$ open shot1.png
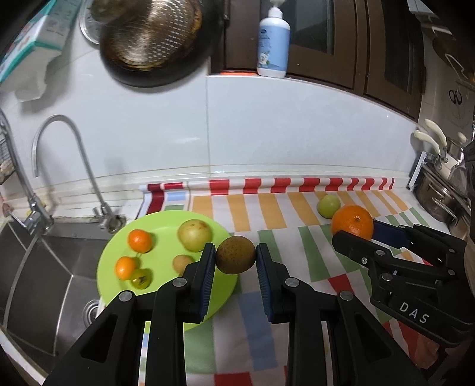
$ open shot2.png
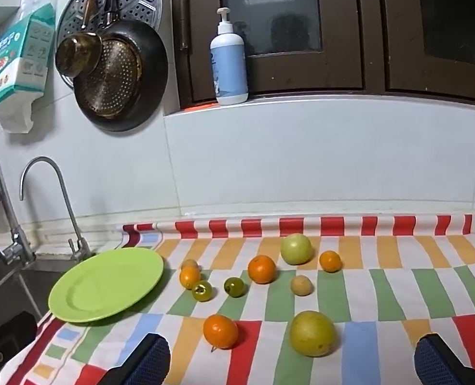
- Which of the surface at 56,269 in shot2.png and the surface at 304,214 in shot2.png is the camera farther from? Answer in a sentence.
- Comparing how far the surface at 56,269 in shot2.png and the surface at 304,214 in shot2.png are from the camera, the farther is the surface at 56,269 in shot2.png.
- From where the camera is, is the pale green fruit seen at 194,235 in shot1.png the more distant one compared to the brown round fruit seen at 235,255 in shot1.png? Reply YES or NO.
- YES
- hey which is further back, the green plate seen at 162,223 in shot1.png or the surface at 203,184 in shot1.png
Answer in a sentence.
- Looking at the green plate seen at 162,223 in shot1.png and the surface at 203,184 in shot1.png, the one further back is the surface at 203,184 in shot1.png.
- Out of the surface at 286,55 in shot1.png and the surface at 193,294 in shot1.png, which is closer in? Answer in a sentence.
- Between the surface at 286,55 in shot1.png and the surface at 193,294 in shot1.png, the one that comes first in depth is the surface at 193,294 in shot1.png.
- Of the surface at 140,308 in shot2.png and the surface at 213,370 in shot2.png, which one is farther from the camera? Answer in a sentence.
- Between the surface at 213,370 in shot2.png and the surface at 140,308 in shot2.png, the more distant from the lens is the surface at 140,308 in shot2.png.
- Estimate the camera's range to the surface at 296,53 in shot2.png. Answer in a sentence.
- The surface at 296,53 in shot2.png sits 20.4 in from the camera.
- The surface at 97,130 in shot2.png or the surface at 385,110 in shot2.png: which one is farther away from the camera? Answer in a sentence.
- Checking the surface at 97,130 in shot2.png against the surface at 385,110 in shot2.png, the farther from the camera turns out to be the surface at 97,130 in shot2.png.
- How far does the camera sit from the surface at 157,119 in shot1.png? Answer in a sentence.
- The surface at 157,119 in shot1.png lies at roughly 11.9 in from the camera.
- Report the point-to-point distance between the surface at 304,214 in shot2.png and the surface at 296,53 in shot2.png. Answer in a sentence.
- The segment joining the surface at 304,214 in shot2.png and the surface at 296,53 in shot2.png has a length of 12.2 in.
